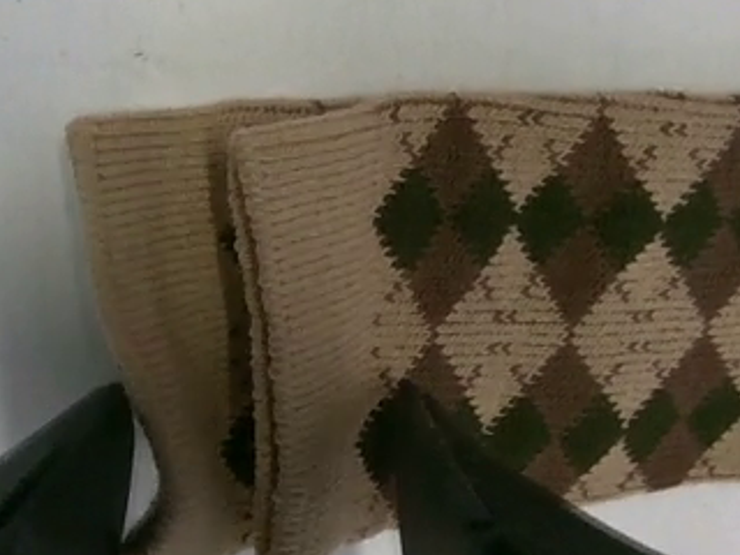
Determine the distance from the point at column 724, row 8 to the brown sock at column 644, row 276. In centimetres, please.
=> 4.8 cm.
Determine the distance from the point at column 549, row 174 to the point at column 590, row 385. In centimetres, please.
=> 4.1 cm.
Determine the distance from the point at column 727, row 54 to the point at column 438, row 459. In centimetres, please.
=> 9.8 cm.
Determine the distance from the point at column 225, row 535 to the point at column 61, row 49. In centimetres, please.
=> 8.3 cm.
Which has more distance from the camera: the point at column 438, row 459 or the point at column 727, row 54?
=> The point at column 727, row 54.
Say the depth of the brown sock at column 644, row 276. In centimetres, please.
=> 16.2 cm.
